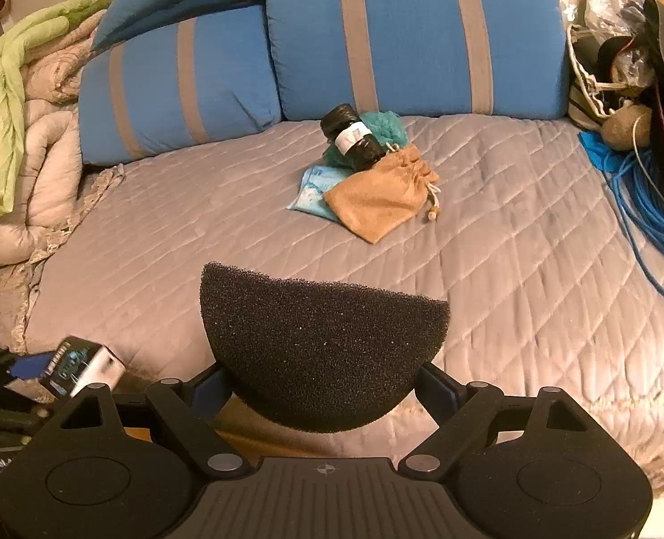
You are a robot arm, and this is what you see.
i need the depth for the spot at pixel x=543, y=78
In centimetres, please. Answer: I'd say 43.3cm.
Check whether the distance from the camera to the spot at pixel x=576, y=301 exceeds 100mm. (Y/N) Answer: Y.
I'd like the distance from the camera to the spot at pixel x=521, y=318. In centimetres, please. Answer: Depth: 26.0cm.
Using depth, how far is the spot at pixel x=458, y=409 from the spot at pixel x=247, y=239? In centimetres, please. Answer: Straight line: 35.7cm.
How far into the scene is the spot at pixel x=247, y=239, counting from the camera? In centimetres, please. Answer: Somewhere near 41.3cm.
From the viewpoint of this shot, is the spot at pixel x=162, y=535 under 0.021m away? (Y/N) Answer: N.
